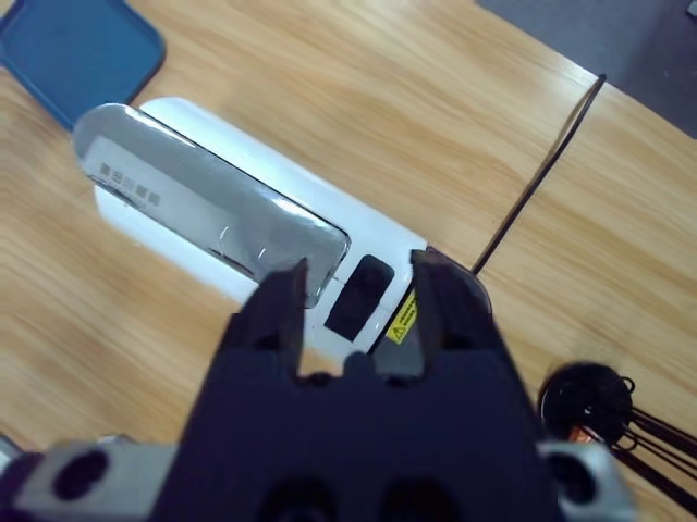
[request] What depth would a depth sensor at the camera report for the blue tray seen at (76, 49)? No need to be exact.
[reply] 41 cm
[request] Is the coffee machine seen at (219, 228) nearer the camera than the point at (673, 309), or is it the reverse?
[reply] The coffee machine seen at (219, 228)
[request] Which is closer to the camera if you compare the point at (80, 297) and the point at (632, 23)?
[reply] The point at (80, 297)
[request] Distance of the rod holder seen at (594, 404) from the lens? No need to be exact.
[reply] 38 cm
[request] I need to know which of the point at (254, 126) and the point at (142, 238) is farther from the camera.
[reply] The point at (254, 126)
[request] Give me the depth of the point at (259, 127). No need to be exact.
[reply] 41 cm
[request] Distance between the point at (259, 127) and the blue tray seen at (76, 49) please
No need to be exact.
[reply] 27 cm
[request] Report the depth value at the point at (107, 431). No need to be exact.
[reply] 41 cm
